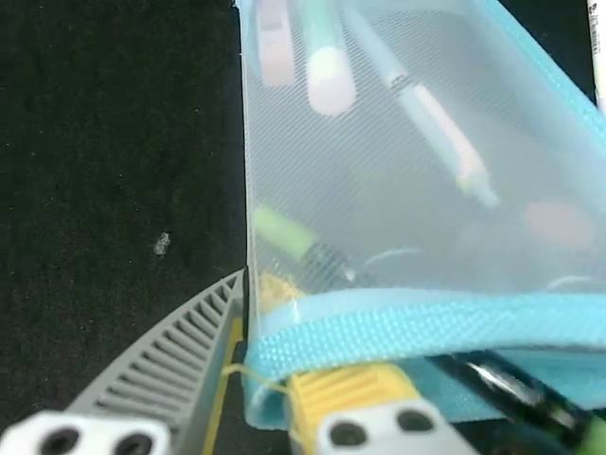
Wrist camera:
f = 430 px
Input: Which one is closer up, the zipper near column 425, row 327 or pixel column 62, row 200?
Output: The zipper near column 425, row 327.
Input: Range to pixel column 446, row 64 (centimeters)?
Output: 21.0 cm.
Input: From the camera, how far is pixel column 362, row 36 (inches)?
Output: 8.5 in.
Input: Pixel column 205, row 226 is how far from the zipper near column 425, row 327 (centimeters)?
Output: 17.6 cm.
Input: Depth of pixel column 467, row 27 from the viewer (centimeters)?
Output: 21.9 cm.
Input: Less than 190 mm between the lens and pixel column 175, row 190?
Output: Nope.
